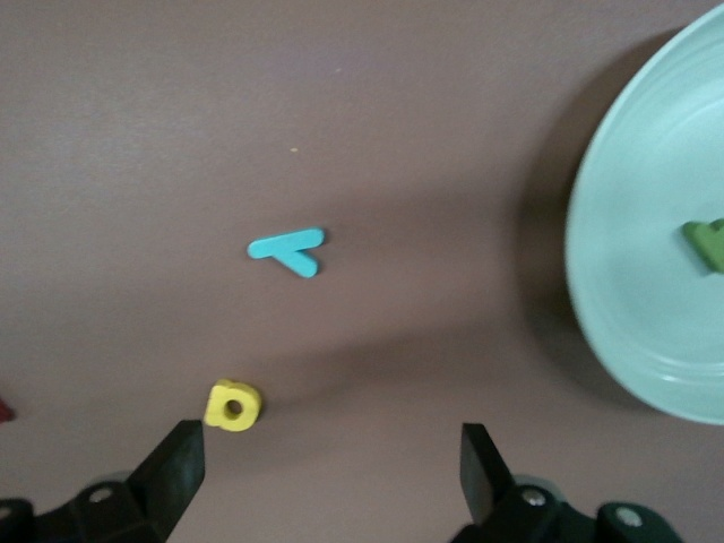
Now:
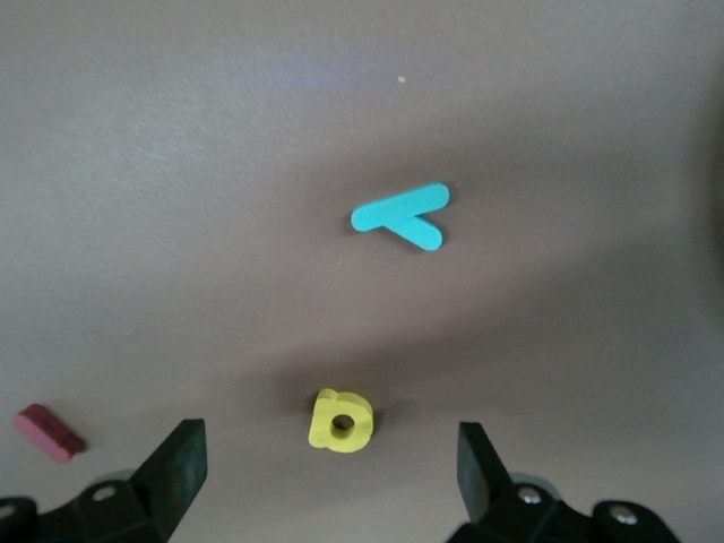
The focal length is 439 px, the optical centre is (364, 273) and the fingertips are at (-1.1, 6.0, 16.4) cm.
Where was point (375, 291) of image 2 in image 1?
[264, 304]
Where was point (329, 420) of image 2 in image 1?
[223, 403]
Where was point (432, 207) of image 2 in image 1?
[310, 245]
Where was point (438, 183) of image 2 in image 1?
[316, 228]
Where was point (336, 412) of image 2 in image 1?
[229, 397]
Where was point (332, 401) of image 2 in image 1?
[226, 388]
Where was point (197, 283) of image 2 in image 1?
[125, 286]
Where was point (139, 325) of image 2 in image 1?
[73, 316]
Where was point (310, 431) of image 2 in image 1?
[206, 411]
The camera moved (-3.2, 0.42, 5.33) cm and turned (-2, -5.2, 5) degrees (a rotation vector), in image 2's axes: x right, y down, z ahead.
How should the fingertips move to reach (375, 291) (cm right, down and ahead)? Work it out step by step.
In image 1: (264, 304)
Lens distortion: small
With the camera's turn undone = (264, 304) rotated by (2, 5.2, -5) degrees = (308, 295)
Parallax in x = 308 - 375 = -67 px
Pixels from centre = 308 - 364 = -56 px
Depth = (focal length × move right - pixels from centre × move ahead) / parallax = (439 × (-3.2) - (-56) × 5.33) / (-67) = (-1404.8 - (-298.48)) / (-67) = -1106.32 / (-67) = 16.5 cm
Right of the camera = (x - centre x) × depth / focal length = (375 - 364) × 16.5 / 439 = 0.4 cm
Down from the camera = (y - centre y) × depth / focal length = (291 - 273) × 16.5 / 439 = 0.7 cm
Offset = (right, down, depth) - fingertips = (0.4, 0.7, 16.5) - (-1.1, 6.0, 16.4) = (1.5, -5.3, 0.1) cm
Between the fingers? no
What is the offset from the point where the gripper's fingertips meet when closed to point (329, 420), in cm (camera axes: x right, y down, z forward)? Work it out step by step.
In image 1: (223, 403)
Lens distortion: small
With the camera's turn undone = (223, 403) rotated by (2, 5.2, -5) degrees = (278, 393)
Parallax in x = 278 - 329 = -51 px
Pixels from centre = 278 - 364 = -86 px
Depth = (focal length × move right - pixels from centre × move ahead) / parallax = (439 × (-3.2) - (-86) × 5.33) / (-51) = (-1404.8 - (-458.38)) / (-51) = -946.42 / (-51) = 18.6 cm
Right of the camera = (x - centre x) × depth / focal length = (329 - 364) × 18.6 / 439 = -1.5 cm
Down from the camera = (y - centre y) × depth / focal length = (420 - 273) × 18.6 / 439 = 6.2 cm
Offset = (right, down, depth) - fingertips = (-1.5, 6.2, 18.6) - (-1.1, 6.0, 16.4) = (-0.4, 0.2, 2.2) cm
Between the fingers? no
